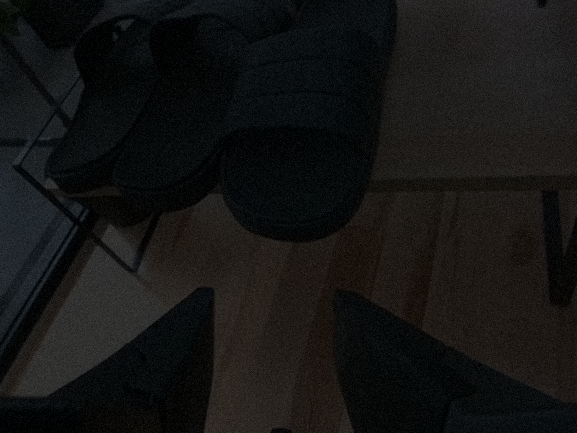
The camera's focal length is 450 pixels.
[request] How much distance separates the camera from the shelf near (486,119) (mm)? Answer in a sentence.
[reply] The shelf near (486,119) sits about 274 mm away.
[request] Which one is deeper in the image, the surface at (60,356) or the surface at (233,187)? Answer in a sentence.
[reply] The surface at (60,356) is further.
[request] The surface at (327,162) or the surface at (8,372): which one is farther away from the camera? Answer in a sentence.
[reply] The surface at (8,372) is the farther one.
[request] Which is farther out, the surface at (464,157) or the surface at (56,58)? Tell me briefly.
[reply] The surface at (56,58).
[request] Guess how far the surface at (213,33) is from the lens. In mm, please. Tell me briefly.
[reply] Somewhere near 395 mm.
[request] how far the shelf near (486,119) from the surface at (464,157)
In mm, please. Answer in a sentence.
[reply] It's about 31 mm.
